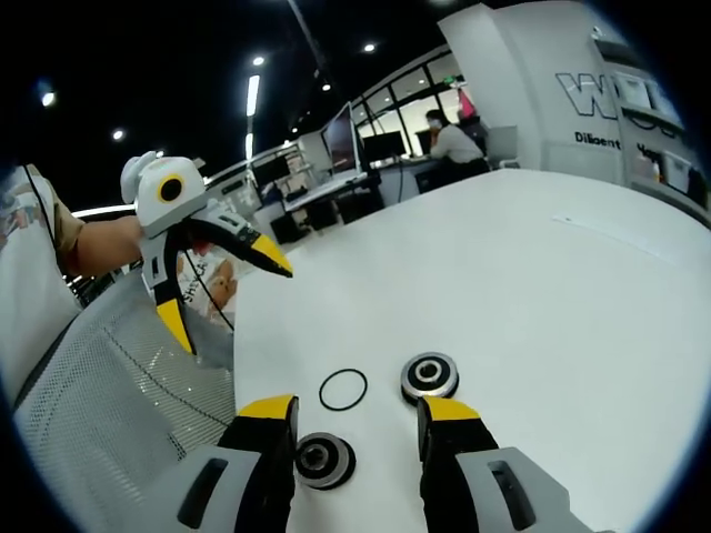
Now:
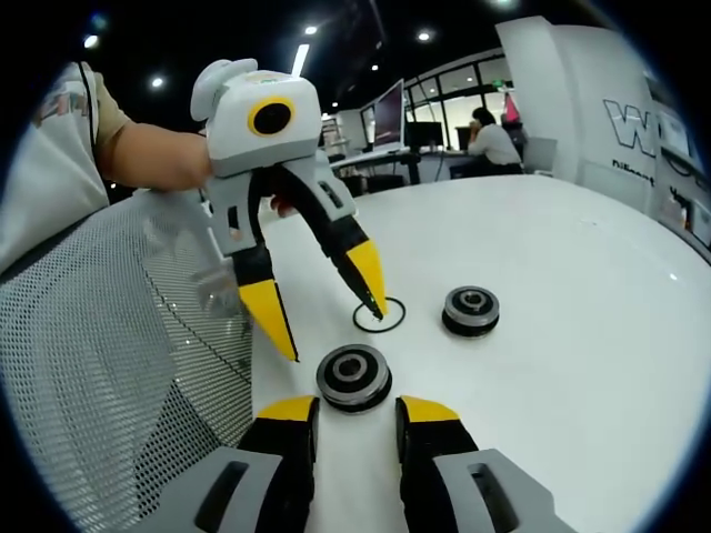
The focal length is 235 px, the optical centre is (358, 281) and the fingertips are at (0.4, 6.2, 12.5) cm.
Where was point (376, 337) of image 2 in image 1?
[341, 414]
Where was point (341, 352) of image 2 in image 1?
[306, 441]
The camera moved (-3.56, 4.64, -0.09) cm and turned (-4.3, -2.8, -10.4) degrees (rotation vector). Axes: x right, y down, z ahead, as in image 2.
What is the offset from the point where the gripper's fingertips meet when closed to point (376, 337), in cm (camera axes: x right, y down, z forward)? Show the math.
Same point in image 1: (341, 414)
Lens distortion: too large to triangulate
Estimated depth: about 17.1 cm
Right of the camera = (x - centre x) * depth / focal length = (376 - 358) * 17.1 / 235 = 1.3 cm
Down from the camera = (y - centre y) * depth / focal length = (337 - 281) * 17.1 / 235 = 4.1 cm
Offset = (right, down, depth) - fingertips = (1.3, 4.1, 17.1) - (0.4, 6.2, 12.5) = (0.9, -2.1, 4.6) cm
Between the fingers? no
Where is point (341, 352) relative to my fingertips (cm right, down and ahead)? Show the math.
Same point in image 1: (306, 441)
Lens distortion: too large to triangulate
Estimated depth: about 14.0 cm
Right of the camera: about -1.0 cm
Down from the camera: about 4.4 cm
Offset = (right, down, depth) - fingertips = (-1.0, 4.4, 14.0) - (0.4, 6.2, 12.5) = (-1.4, -1.8, 1.5) cm
Between the fingers? no
